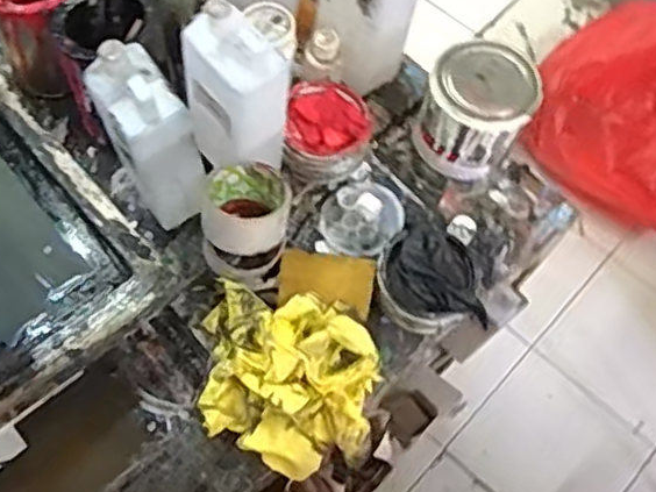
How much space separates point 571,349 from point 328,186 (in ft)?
3.33

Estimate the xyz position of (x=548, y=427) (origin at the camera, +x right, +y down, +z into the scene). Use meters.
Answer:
(0.446, 0.370, 1.639)

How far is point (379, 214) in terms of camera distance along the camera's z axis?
84.4cm

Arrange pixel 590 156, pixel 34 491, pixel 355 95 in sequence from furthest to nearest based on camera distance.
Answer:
pixel 590 156 → pixel 355 95 → pixel 34 491

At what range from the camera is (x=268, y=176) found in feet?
2.56

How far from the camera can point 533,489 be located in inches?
62.67

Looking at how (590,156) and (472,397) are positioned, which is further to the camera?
(590,156)

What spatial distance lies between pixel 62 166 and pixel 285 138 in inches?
9.45

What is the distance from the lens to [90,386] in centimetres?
76.2

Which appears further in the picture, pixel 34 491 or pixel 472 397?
pixel 472 397

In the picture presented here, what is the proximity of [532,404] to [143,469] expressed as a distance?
3.624ft

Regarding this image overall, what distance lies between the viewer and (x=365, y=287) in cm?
78.6

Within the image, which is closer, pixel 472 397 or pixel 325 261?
pixel 325 261

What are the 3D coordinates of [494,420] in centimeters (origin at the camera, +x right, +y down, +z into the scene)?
(34.1, 36.0, 164.4)

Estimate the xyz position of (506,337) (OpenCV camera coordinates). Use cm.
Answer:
(37.5, 19.4, 168.7)

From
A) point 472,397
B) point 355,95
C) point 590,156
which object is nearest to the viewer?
point 355,95

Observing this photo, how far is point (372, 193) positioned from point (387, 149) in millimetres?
74

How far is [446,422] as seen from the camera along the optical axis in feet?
5.25

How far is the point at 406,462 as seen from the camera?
5.086 ft

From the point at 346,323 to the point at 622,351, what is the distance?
1.14 meters

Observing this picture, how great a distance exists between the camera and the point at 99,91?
2.177 ft

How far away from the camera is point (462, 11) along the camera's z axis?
2124 mm

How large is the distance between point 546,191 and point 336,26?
0.991 ft
